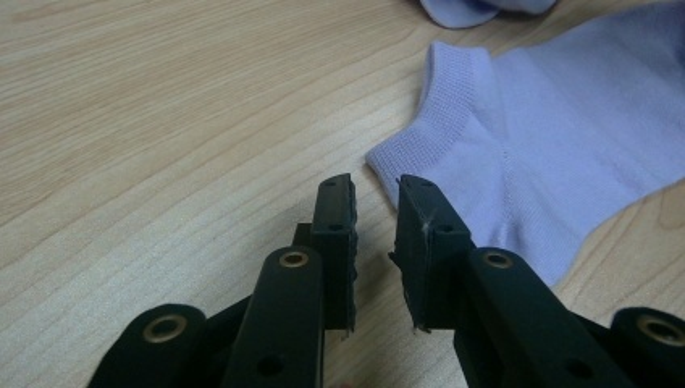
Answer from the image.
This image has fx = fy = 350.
straight-line distance pixel (407, 23) to the pale lilac sock at pixel (566, 138) (cm):
8.9
the pale lilac sock at pixel (566, 138) camera range (cm):
14.2
pixel (451, 73)–pixel (92, 217) distance (cm):
13.8
Distance (pixel (251, 120), pixel (584, 42)) (cm):
16.1
